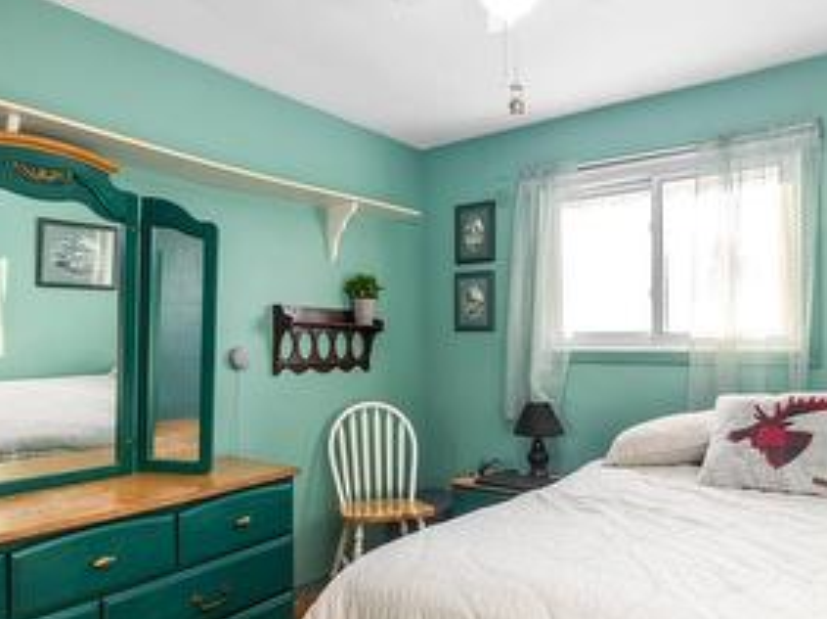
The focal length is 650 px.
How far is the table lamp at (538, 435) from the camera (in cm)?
320.5
